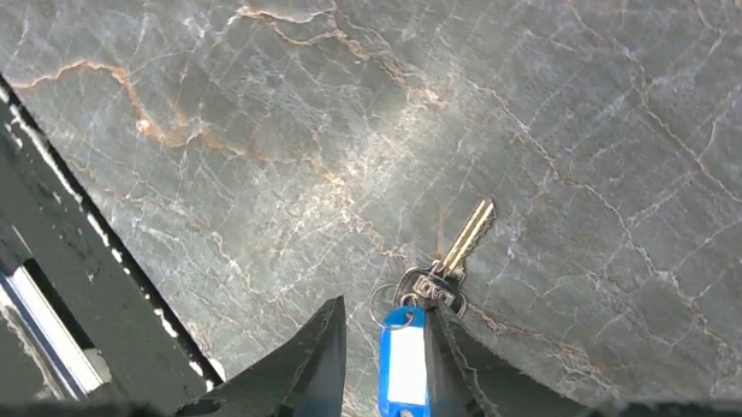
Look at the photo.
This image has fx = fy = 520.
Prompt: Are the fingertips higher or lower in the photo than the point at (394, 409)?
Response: higher

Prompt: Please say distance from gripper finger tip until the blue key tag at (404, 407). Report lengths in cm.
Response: 6.1

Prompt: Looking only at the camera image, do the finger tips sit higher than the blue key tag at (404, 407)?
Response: yes

